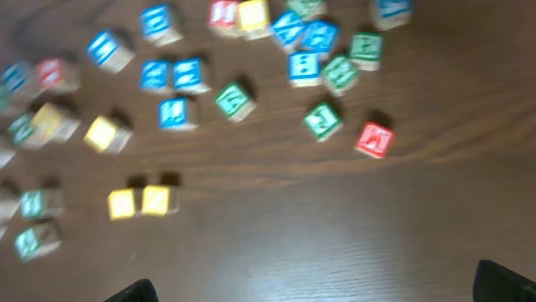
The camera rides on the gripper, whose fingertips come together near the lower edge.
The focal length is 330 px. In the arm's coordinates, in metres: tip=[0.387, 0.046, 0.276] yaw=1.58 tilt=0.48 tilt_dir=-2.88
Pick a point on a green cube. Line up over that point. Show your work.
Green cube: pixel (323, 123)
Going straight down, the gripper lands at: (336, 217)
Error right in the picture ≈ -0.012 m
Error up in the picture ≈ 0.103 m
Picture right, in the arm's axes = (cos(yaw), sin(yaw)) = (cos(1.58), sin(1.58)) = (-0.009, 1.000)
Picture up, in the arm's axes = (-sin(yaw), cos(yaw)) = (-1.000, -0.009)
Move = error right × picture right + error up × picture up = -0.012 × (-0.009, 1.000) + 0.103 × (-1.000, -0.009) = (-0.103, -0.013) m
New position = tip + move = (0.387, 0.046) + (-0.103, -0.013) = (0.284, 0.033) m
Distance to move = √((-0.103)² + (-0.013)²) = 0.104 m
Lined up before moving (within 0.02 m)? 0.104 ≥ 0.02, so no
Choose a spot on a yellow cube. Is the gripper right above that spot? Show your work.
Yellow cube: pixel (122, 206)
Going straight down, the gripper lands at: (336, 217)
Error right in the picture ≈ -0.250 m
Error up in the picture ≈ 0.010 m
Picture right, in the arm's axes = (cos(yaw), sin(yaw)) = (cos(1.58), sin(1.58)) = (-0.009, 1.000)
Picture up, in the arm's axes = (-sin(yaw), cos(yaw)) = (-1.000, -0.009)
Move = error right × picture right + error up × picture up = -0.250 × (-0.009, 1.000) + 0.010 × (-1.000, -0.009) = (-0.008, -0.250) m
New position = tip + move = (0.387, 0.046) + (-0.008, -0.250) = (0.379, -0.204) m
Distance to move = √((-0.008)² + (-0.250)²) = 0.250 m
Lined up (within 0.02 m)? 0.250 ≥ 0.02, so no
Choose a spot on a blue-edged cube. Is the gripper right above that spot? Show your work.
Blue-edged cube: pixel (175, 108)
Going straight down, the gripper lands at: (336, 217)
Error right in the picture ≈ -0.183 m
Error up in the picture ≈ 0.124 m
Picture right, in the arm's axes = (cos(yaw), sin(yaw)) = (cos(1.58), sin(1.58)) = (-0.009, 1.000)
Picture up, in the arm's axes = (-sin(yaw), cos(yaw)) = (-1.000, -0.009)
Move = error right × picture right + error up × picture up = -0.183 × (-0.009, 1.000) + 0.124 × (-1.000, -0.009) = (-0.122, -0.184) m
New position = tip + move = (0.387, 0.046) + (-0.122, -0.184) = (0.265, -0.138) m
Distance to move = √((-0.122)² + (-0.184)²) = 0.221 m
Lined up (within 0.02 m)? 0.221 ≥ 0.02, so no
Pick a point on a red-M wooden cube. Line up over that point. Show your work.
Red-M wooden cube: pixel (372, 144)
Going straight down, the gripper lands at: (336, 217)
Error right in the picture ≈ 0.040 m
Error up in the picture ≈ 0.081 m
Picture right, in the arm's axes = (cos(yaw), sin(yaw)) = (cos(1.58), sin(1.58)) = (-0.009, 1.000)
Picture up, in the arm's axes = (-sin(yaw), cos(yaw)) = (-1.000, -0.009)
Move = error right × picture right + error up × picture up = 0.040 × (-0.009, 1.000) + 0.081 × (-1.000, -0.009) = (-0.081, 0.039) m
New position = tip + move = (0.387, 0.046) + (-0.081, 0.039) = (0.306, 0.085) m
Distance to move = √((-0.081)² + 0.039²) = 0.090 m
Lined up before moving (within 0.02 m)? 0.090 ≥ 0.02, so no
